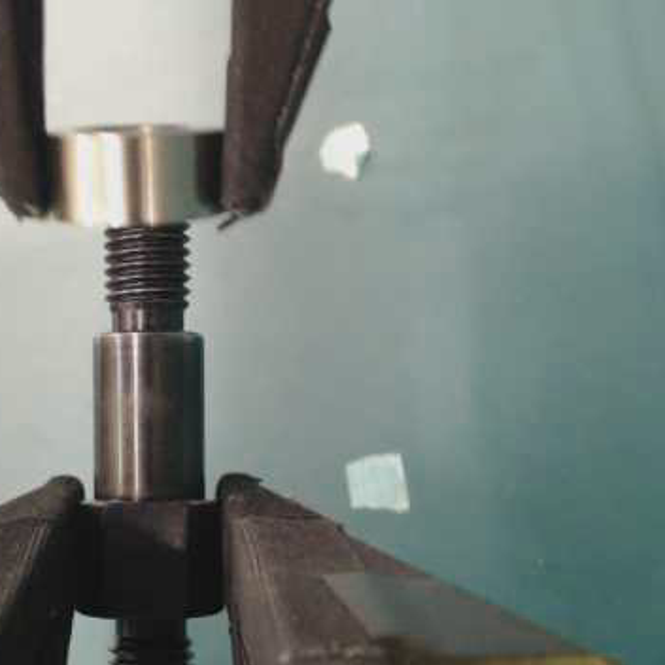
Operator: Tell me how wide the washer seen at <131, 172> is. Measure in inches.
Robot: 0.5 in
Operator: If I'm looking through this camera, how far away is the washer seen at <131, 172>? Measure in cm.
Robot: 15.0 cm
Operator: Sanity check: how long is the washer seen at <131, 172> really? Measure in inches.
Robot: 0.8 in
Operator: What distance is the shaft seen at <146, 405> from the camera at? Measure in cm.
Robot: 15.7 cm
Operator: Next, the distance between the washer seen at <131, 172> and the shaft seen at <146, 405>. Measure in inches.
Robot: 1.1 in
